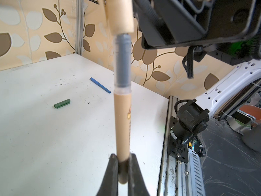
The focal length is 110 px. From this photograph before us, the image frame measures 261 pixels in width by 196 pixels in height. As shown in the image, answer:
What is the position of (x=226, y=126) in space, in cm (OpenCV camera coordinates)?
(51.3, 14.1, 62.5)

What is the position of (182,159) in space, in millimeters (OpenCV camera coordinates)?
(171, 188, 373)

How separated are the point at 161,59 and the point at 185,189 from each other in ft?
1.836

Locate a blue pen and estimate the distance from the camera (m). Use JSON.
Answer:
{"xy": [100, 85], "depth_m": 0.543}

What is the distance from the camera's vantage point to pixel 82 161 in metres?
0.279

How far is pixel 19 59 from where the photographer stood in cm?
48.3

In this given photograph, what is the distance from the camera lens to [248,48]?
0.563 feet

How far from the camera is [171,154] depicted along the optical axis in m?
0.376

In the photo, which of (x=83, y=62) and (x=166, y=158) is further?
(x=83, y=62)

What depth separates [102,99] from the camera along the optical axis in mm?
483

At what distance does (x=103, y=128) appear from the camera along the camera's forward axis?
37.4 centimetres

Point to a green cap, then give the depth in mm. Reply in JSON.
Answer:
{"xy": [62, 103], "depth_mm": 380}

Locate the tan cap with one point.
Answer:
[122, 16]

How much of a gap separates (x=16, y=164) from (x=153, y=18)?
1.205ft

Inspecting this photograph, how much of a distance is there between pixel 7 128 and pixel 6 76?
0.261 m

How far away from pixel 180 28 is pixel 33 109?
447 mm

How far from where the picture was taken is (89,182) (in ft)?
0.823

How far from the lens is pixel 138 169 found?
74mm

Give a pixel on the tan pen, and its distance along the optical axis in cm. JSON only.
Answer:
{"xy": [121, 122], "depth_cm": 7.1}

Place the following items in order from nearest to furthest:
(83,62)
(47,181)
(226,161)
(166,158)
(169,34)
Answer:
1. (169,34)
2. (47,181)
3. (166,158)
4. (226,161)
5. (83,62)

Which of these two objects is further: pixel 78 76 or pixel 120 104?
pixel 78 76
